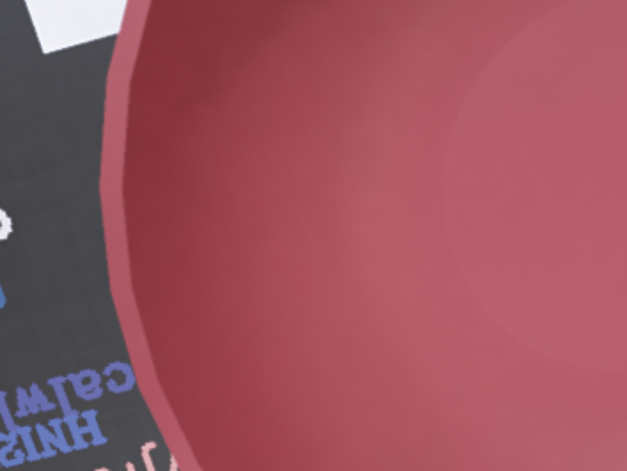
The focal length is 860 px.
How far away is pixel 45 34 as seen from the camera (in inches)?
6.42

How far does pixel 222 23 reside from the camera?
0.425ft

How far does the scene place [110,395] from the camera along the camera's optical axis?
17.6 centimetres

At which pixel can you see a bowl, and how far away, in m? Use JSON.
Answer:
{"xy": [553, 257], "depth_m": 0.158}

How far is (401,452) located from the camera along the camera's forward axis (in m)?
0.15

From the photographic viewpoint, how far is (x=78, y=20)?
0.16 meters

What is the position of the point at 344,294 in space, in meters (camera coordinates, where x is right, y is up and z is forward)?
(0.006, -0.011, 0.155)

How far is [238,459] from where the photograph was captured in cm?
13.5

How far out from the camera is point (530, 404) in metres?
0.16

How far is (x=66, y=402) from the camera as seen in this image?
17.7 cm
